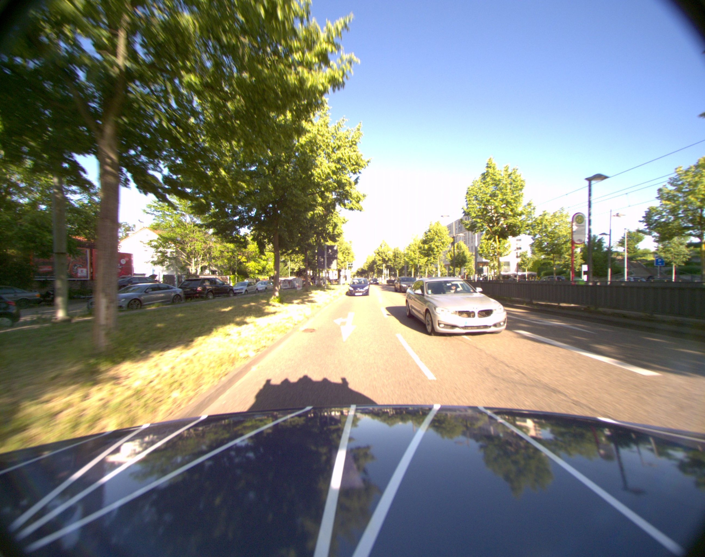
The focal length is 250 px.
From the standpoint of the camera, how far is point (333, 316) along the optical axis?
429 inches

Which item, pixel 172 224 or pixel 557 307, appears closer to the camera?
pixel 557 307

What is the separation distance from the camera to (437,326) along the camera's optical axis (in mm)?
6978

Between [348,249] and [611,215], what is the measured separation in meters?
32.0

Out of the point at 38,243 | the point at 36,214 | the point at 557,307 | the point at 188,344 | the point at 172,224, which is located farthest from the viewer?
the point at 172,224

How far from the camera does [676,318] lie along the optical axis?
237 inches

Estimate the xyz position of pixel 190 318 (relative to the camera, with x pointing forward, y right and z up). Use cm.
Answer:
(916, -604, -138)

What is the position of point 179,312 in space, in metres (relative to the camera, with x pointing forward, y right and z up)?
(9.96, -7.03, -1.27)

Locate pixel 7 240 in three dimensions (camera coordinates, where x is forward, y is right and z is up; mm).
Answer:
(14059, -19695, 2300)

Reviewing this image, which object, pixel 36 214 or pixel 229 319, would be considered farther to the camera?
pixel 36 214

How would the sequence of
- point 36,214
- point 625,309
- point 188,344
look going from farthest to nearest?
point 36,214, point 625,309, point 188,344

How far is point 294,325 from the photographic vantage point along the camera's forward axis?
8.14 m

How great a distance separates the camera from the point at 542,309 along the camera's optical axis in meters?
9.95

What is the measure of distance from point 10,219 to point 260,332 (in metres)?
19.3

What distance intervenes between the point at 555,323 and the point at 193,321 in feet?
39.2

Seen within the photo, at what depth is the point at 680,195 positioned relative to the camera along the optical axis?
14359 millimetres

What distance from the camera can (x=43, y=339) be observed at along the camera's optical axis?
5.67 meters

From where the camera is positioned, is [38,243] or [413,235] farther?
[413,235]

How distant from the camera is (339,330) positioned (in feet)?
26.5

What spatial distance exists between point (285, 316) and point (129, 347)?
590cm

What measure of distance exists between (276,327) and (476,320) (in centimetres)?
594

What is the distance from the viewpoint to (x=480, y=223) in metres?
14.5

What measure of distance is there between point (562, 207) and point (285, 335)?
2903cm
